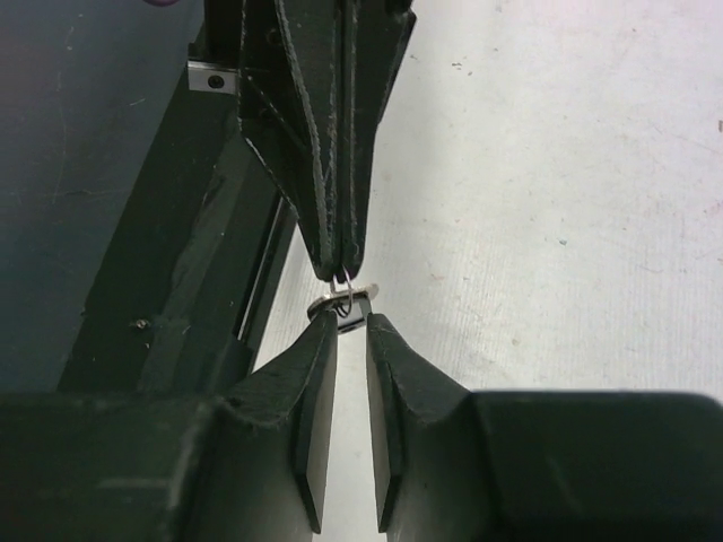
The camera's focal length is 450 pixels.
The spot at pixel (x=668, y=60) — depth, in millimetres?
Roughly 413 mm from the viewpoint.
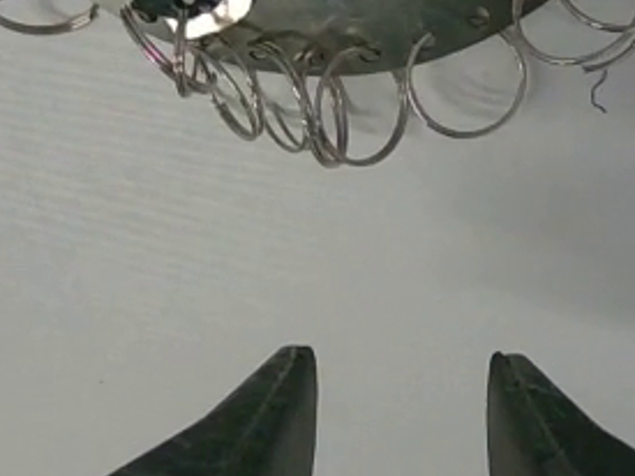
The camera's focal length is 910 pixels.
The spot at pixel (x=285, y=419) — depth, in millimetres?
Roughly 113 mm from the viewpoint.
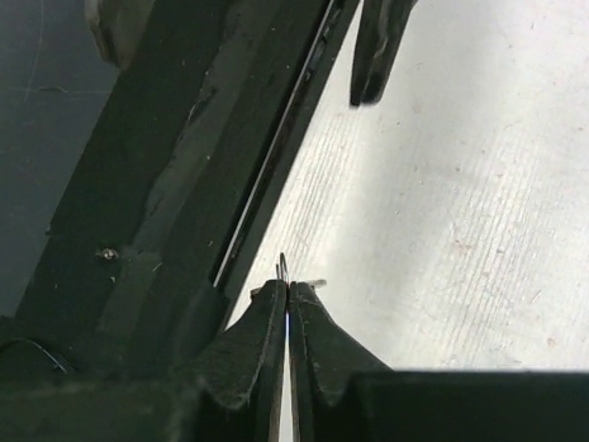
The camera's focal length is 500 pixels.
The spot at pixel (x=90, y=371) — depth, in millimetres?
Roughly 338 mm from the viewpoint.
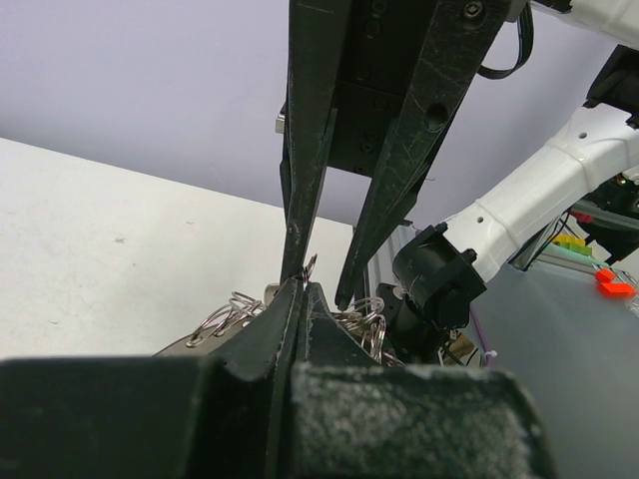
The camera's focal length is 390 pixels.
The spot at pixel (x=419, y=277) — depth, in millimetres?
Roughly 397 mm from the viewpoint.
